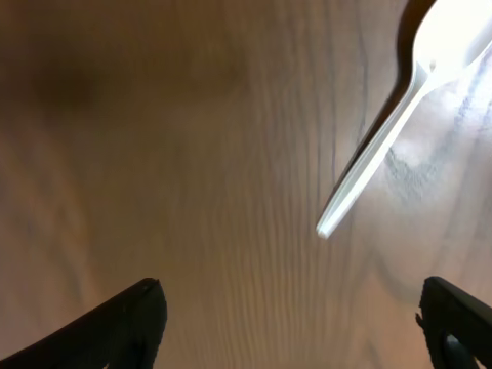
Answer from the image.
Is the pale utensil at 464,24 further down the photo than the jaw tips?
no
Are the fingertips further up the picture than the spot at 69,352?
yes
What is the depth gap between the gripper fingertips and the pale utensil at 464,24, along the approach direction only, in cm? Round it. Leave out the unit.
11
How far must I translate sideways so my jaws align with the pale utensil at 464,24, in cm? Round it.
right: 9
